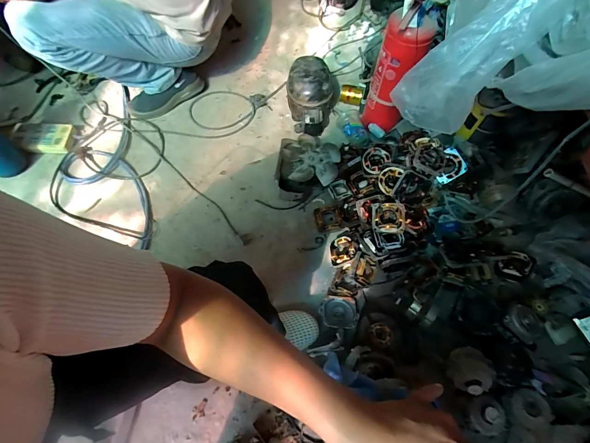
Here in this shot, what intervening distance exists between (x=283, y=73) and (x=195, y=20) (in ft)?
1.319

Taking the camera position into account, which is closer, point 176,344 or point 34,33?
point 176,344

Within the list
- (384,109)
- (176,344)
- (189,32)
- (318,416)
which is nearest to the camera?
(318,416)

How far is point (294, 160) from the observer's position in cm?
97.0

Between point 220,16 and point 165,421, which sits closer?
point 165,421

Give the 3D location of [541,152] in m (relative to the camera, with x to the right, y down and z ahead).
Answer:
(0.723, -0.203, 0.946)

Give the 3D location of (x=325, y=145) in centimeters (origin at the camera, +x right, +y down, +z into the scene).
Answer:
(9.5, -23.8, 101.5)

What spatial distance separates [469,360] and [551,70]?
2.000 ft

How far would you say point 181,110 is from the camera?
1.143m

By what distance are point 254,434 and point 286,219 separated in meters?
0.539

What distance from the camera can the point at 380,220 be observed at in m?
0.887

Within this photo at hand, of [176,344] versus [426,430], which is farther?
[176,344]

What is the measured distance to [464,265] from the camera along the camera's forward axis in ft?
2.654

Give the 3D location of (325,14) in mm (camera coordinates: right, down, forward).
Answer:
(133, -896, 1396)

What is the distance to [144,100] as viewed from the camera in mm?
1106

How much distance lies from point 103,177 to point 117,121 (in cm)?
22.0

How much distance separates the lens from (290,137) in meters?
1.104

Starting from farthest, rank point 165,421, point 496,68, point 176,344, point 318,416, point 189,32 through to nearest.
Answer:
point 189,32 > point 165,421 > point 496,68 > point 176,344 > point 318,416

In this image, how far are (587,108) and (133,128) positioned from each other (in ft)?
3.754

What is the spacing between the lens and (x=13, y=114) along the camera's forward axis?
108.7cm

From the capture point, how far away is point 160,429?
2.344 feet

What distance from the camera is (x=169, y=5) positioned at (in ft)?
2.814

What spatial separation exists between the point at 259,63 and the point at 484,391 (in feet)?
4.151
